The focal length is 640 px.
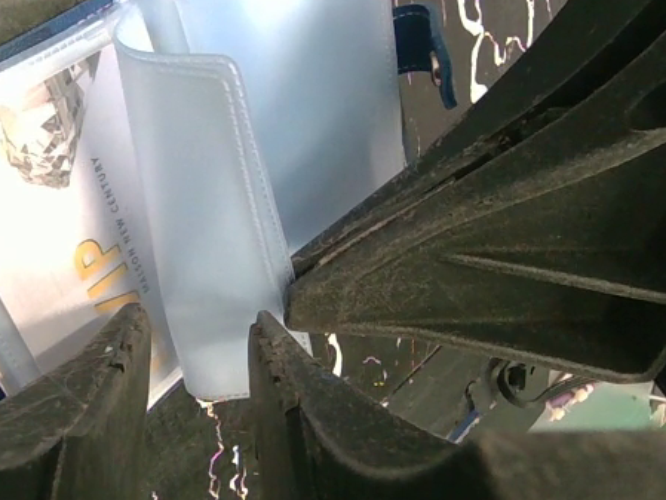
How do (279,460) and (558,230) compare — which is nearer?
(279,460)

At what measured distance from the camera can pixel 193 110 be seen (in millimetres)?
120

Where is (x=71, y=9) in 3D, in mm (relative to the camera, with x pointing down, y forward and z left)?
(-52, 130, 56)

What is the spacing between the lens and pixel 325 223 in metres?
0.180

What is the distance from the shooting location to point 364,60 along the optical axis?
0.538ft

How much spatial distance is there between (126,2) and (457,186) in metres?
0.080

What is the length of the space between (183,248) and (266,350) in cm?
3.6

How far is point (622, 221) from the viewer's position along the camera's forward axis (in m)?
0.142

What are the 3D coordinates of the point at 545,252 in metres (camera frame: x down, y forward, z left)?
(0.001, 0.143, -0.042)

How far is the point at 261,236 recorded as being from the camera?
0.133 m

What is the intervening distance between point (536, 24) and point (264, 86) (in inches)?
8.22

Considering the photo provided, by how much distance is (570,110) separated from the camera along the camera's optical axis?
0.419 feet

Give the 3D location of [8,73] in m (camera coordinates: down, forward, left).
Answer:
(-0.033, 0.110, 0.060)

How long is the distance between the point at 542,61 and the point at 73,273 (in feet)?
0.347

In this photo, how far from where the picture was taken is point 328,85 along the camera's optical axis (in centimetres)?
16.1

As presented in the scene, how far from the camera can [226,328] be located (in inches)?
5.77

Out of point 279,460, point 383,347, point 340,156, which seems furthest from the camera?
point 383,347

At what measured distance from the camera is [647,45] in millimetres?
128

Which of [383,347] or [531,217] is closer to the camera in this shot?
[531,217]

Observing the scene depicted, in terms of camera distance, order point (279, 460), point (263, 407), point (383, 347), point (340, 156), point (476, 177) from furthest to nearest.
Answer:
point (383, 347)
point (340, 156)
point (476, 177)
point (263, 407)
point (279, 460)

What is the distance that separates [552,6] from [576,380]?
27.0cm

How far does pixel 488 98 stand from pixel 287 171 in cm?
5.1
